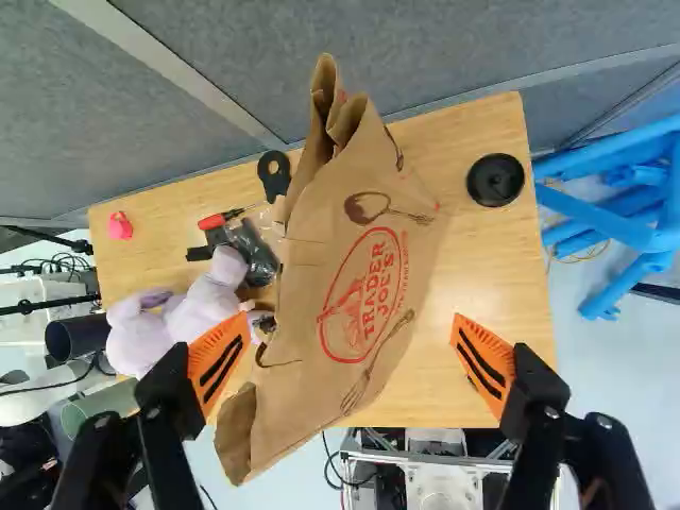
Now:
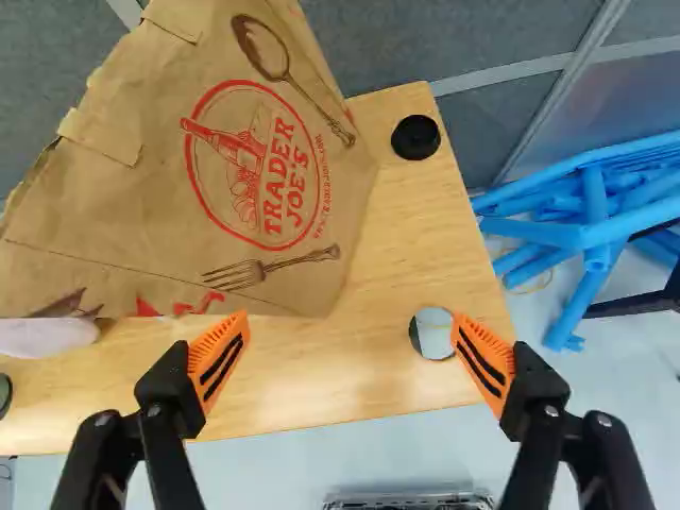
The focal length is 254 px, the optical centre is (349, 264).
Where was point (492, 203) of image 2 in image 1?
[561, 169]
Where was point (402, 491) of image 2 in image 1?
hidden
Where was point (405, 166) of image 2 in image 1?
[479, 213]
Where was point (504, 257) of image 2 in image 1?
[560, 224]
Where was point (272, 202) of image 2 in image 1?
[368, 311]
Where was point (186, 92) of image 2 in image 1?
[319, 297]
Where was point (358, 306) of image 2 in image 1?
[425, 349]
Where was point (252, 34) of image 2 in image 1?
[359, 201]
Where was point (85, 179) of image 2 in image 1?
[275, 400]
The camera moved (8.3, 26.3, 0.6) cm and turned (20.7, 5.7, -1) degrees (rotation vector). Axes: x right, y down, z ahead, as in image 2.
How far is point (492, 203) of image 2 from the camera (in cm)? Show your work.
Same point in image 1: (561, 169)
Lens distortion: small
Corrected for the turn = (561, 169) rotated by (-20.7, -5.7, 1) degrees = (511, 271)
Disparity in y = 271 - 203 = 68 px
Pixels from centre = 271 - 264 = 7 px
Depth = (focal length · move down - pixels from centre · move ahead) / disparity = (254 · 26.3 - 7 · 0.6) / 68 = (6680.2 - 4.2) / 68 = 6676 / 68 = 98.2 cm
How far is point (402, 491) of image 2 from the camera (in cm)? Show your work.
Same point in image 1: hidden, so can't triangulate
Depth ≈ 87.1 cm
